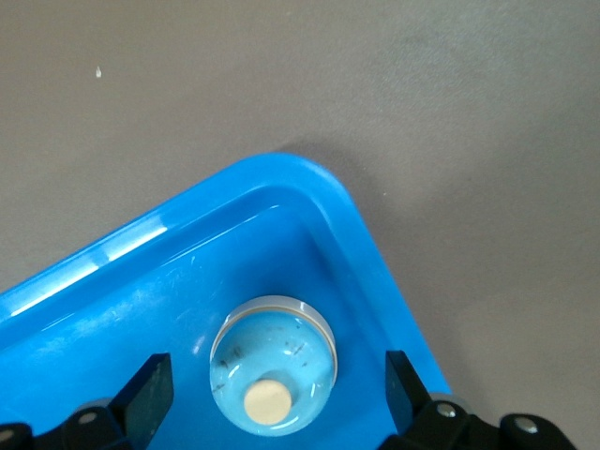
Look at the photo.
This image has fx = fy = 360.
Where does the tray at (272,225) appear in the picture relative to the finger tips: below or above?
above
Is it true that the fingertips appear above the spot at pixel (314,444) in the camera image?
yes
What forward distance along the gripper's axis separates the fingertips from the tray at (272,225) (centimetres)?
2.7 cm
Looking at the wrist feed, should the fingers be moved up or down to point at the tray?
up
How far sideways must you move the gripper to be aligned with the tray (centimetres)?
left: 0.4 cm
